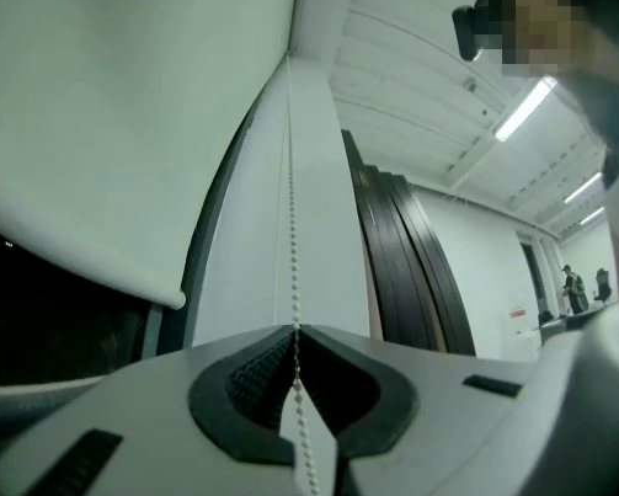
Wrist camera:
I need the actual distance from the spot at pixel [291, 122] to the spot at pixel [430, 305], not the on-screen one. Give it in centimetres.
66.8

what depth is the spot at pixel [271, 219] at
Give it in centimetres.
29.7

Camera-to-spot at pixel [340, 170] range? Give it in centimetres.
39.3

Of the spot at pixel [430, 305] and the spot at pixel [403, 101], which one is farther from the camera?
spot at pixel [403, 101]

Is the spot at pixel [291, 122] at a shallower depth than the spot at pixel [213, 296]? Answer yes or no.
no

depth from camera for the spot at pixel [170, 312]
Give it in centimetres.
18.0

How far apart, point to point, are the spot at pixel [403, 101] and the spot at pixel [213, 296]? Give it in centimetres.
204.8

